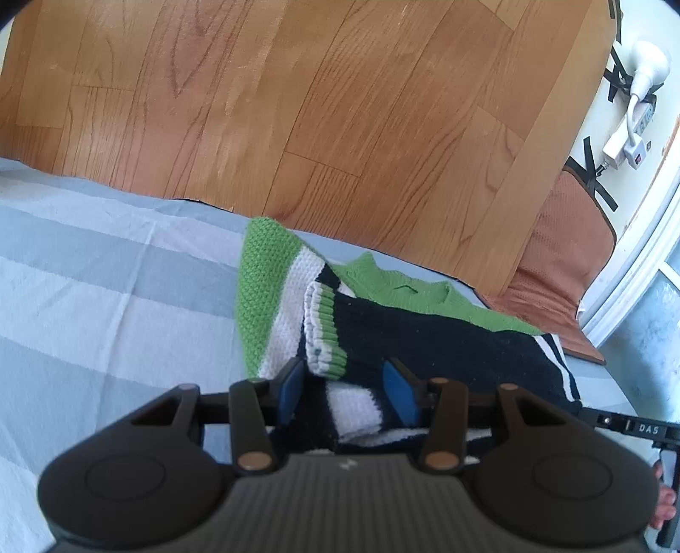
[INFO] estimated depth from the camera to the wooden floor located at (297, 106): 278 millimeters
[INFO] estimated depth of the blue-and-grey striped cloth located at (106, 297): 155 millimeters
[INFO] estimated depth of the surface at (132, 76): 206 millimeters
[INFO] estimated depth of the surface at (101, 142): 233 millimeters
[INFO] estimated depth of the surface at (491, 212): 398 millimeters
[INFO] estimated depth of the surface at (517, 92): 298 millimeters
